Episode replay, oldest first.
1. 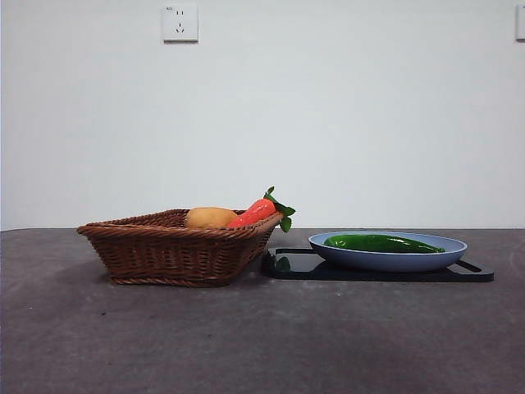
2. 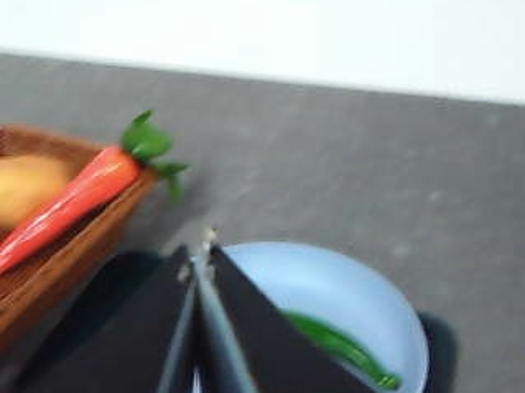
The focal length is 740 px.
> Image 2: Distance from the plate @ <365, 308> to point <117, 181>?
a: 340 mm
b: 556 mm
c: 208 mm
c
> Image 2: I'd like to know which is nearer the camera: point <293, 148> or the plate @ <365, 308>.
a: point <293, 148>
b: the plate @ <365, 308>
b
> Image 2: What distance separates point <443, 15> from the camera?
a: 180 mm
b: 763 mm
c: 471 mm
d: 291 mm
b
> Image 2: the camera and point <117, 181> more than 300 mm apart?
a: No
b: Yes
b
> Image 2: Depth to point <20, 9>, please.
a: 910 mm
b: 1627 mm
a
